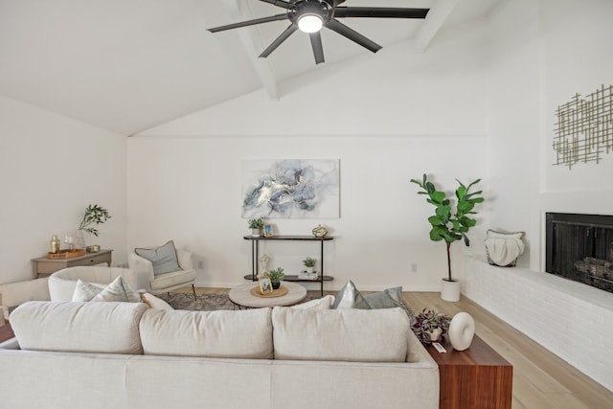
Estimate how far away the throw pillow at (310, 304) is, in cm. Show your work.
Edge pixels: (293, 308), (333, 295)
True size ≈ 23.9 cm
Size in the image = √((333 − 293)² + (308 − 295)²) = 42 px
Focal length ≈ 340 px
Distance = focal length × true size / size in the image = 340 × 23.9 / 42 = 193.5 cm
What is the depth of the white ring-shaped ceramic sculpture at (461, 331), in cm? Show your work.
Edge pixels: (461, 311), (461, 351)
True size ≈ 19.3 cm
Size in the image = 351 − 311 = 40 px
Distance = focal length × true size / size in the image = 340 × 19.3 / 40 = 164.1 cm
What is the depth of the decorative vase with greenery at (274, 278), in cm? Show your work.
Edge pixels: (270, 270), (278, 288)
True size ≈ 21.2 cm
Size in the image = √((278 − 270)² + (288 − 270)²) = 20 px
Distance = focal length × true size / size in the image = 340 × 21.2 / 20 = 360.4 cm
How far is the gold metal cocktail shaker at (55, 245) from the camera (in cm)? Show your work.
Edge pixels: (55, 235), (54, 253)
True size ≈ 20.5 cm
Size in the image = √((55 − 54)² + (253 − 235)²) = 18 px
Distance = focal length × true size / size in the image = 340 × 20.5 / 18 = 387.2 cm
